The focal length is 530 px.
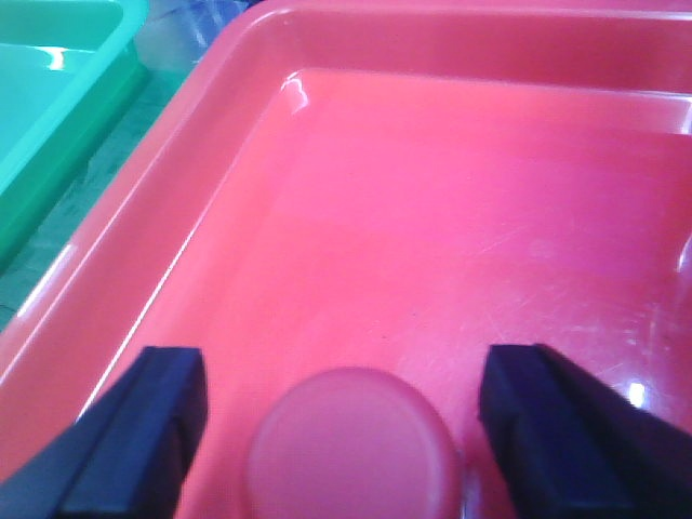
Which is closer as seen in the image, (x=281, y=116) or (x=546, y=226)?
(x=546, y=226)

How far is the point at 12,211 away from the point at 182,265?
87mm

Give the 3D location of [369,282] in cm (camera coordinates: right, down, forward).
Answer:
(0.9, 1.5, 19.8)

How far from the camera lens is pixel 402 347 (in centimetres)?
18.1

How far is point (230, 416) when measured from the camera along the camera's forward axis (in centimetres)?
18.3

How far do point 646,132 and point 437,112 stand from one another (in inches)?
3.19

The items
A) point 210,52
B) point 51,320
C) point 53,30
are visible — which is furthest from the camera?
point 53,30

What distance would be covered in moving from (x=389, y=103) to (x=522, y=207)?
8.2 cm

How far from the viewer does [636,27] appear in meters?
0.197

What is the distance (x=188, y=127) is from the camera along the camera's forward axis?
0.230 metres

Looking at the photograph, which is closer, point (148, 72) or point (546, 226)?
point (546, 226)

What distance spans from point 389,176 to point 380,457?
0.486ft

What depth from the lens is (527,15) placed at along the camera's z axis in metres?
0.211

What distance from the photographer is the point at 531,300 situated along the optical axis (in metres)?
0.180

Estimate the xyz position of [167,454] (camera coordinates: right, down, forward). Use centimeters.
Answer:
(-2.8, 3.4, 8.5)

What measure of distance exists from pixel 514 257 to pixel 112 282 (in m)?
0.149

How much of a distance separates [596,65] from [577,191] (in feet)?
0.179

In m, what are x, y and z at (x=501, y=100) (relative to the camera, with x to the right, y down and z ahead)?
(0.066, -0.061, 0.230)

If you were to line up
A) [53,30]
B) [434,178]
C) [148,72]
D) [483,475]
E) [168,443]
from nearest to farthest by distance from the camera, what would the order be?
1. [168,443]
2. [483,475]
3. [434,178]
4. [148,72]
5. [53,30]

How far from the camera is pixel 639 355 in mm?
162

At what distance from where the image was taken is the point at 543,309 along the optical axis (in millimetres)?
177

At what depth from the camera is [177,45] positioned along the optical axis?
319 mm

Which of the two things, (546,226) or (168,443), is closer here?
(168,443)
